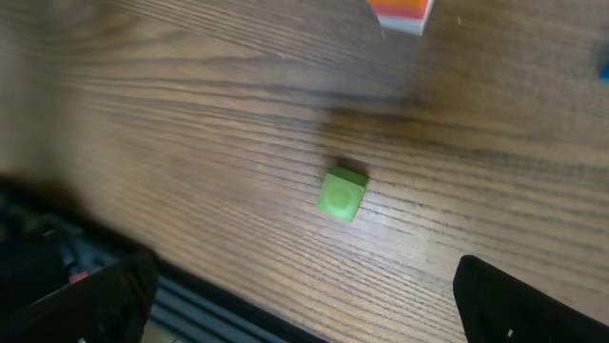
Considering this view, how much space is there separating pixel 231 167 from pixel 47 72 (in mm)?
219

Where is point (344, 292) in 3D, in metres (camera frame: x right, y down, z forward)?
(0.033, 0.093, 0.245)

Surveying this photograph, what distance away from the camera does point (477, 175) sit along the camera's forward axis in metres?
0.195

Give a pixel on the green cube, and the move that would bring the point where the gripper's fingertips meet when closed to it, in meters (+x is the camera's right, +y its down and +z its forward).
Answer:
(342, 194), offset (0.024, -0.018, 0.099)

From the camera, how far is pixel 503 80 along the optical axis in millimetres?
180

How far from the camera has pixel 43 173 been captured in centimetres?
33.8

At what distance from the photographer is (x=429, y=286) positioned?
0.724 ft

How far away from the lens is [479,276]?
0.086 metres

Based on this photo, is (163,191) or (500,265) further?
(163,191)

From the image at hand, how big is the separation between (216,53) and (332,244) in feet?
0.560

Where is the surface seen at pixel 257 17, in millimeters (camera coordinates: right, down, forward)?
(-33, -112, 221)

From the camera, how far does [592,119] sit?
0.170 meters

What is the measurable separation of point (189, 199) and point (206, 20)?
148 mm

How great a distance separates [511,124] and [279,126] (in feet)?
0.491

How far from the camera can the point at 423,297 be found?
0.735 feet

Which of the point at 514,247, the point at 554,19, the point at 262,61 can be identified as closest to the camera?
the point at 554,19

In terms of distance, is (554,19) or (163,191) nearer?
(554,19)

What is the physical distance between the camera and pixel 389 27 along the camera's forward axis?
0.627 ft

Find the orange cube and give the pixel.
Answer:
(400, 11)
